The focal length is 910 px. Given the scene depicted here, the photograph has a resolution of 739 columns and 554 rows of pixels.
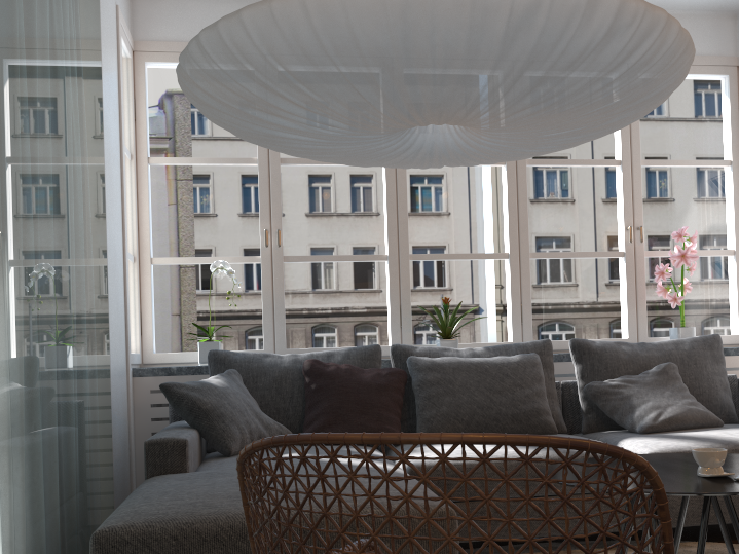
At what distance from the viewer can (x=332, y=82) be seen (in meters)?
2.25

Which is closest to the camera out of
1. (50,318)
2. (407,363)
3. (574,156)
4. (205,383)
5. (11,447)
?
(11,447)

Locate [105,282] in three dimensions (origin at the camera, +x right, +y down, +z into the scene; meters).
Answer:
(-1.09, 0.03, 3.85)

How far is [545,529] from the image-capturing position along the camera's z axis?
3444 mm

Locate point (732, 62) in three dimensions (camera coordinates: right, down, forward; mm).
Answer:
(2144, -1268, 5351)

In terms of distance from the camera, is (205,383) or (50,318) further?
(205,383)

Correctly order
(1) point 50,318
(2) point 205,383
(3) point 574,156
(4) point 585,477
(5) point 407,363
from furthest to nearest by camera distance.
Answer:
(3) point 574,156
(5) point 407,363
(2) point 205,383
(1) point 50,318
(4) point 585,477

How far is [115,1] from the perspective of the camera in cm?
447

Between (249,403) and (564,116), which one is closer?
(564,116)

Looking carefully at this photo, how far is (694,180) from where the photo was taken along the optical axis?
52144 millimetres

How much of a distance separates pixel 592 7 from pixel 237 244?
60.6 meters

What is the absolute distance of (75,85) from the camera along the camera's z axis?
3.41 metres

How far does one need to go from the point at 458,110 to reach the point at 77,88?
1697mm

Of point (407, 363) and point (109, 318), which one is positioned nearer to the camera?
point (109, 318)

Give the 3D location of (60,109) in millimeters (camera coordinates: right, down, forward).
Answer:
(-1019, -549, 3124)

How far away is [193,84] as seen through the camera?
2.52 metres

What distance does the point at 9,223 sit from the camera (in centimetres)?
244

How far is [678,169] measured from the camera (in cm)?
5251

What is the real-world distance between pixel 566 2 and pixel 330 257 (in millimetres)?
3068

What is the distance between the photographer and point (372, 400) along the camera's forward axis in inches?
161

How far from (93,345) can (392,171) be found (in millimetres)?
2122

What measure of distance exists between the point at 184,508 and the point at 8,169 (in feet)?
3.31

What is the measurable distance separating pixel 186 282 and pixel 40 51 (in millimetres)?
59332
